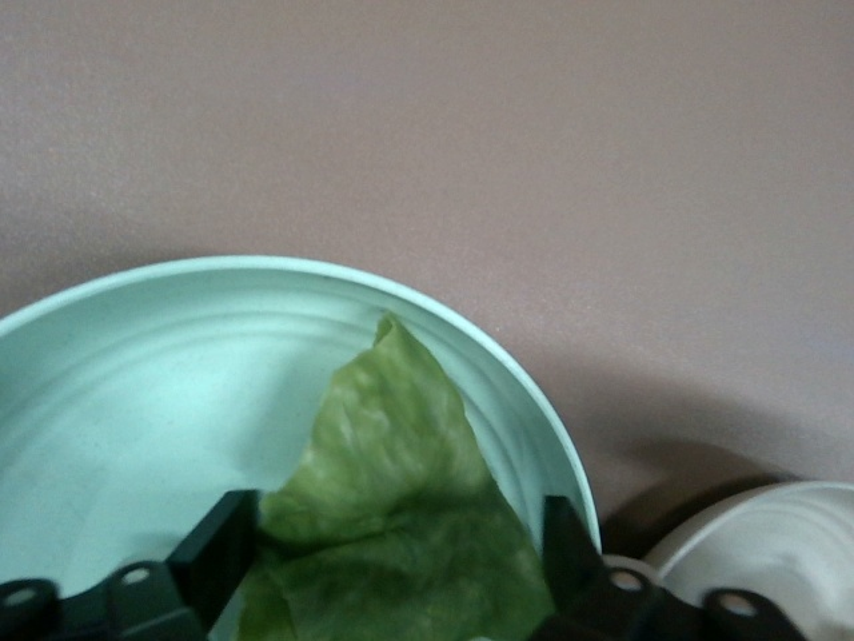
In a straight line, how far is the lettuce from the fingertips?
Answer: 2.8 cm
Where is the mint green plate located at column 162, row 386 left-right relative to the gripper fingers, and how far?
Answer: 6.0 cm left
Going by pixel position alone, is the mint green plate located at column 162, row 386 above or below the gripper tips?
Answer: above
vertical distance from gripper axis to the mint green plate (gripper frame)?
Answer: 4.9 cm up
